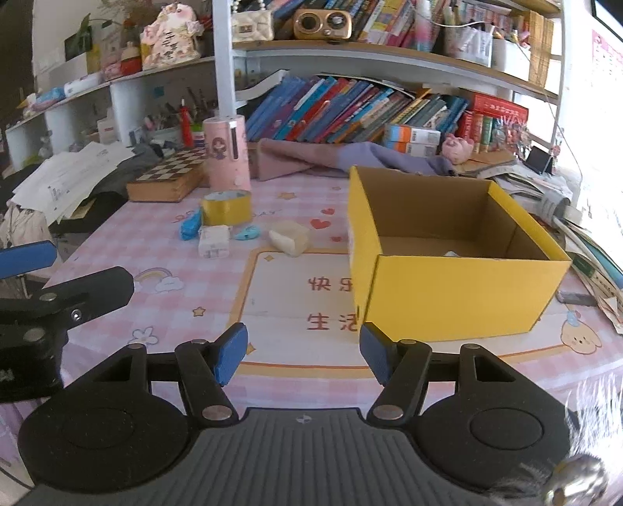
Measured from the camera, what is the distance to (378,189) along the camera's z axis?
419 mm

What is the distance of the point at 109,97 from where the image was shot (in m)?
0.893

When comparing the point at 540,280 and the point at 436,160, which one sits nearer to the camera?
the point at 540,280

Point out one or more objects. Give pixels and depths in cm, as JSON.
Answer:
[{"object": "white block", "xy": [290, 238], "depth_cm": 41.6}, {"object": "yellow box", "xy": [460, 288], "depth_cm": 24.5}]

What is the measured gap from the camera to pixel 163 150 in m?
0.838

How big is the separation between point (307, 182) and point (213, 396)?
626 millimetres

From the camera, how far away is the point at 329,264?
415mm

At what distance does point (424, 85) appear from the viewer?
70.2cm

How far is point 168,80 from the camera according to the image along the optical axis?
0.869 meters

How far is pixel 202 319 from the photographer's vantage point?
0.332 m

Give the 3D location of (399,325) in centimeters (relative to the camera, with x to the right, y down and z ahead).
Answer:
(10.0, 6.8, 28.1)

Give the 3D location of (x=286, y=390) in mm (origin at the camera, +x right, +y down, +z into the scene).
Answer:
(-15, 127, 260)

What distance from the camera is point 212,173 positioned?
1.829 ft

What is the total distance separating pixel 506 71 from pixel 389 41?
32.6 centimetres

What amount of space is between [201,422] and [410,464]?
0.043m

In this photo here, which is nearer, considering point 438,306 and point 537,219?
point 438,306

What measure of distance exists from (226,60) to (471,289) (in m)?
0.711

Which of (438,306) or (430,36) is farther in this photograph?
(430,36)
